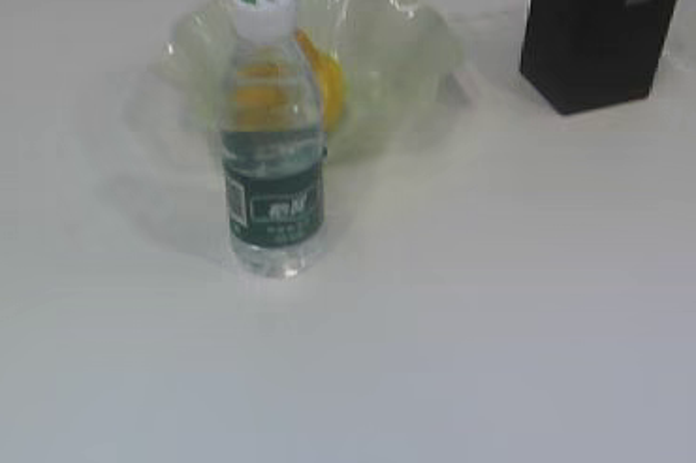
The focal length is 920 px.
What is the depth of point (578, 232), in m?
0.589
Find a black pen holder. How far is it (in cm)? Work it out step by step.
Location: (595, 40)
Endpoints: (530, 16), (665, 39)
Size in the image = √((665 - 530)² + (39 - 16)²) = 137 px
Real size ≈ 9.6 cm
Distance = focal length × real size / size in the image = 920 × 9.6 / 137 = 64.5 cm
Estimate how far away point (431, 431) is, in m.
0.482
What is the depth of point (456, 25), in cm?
77.6
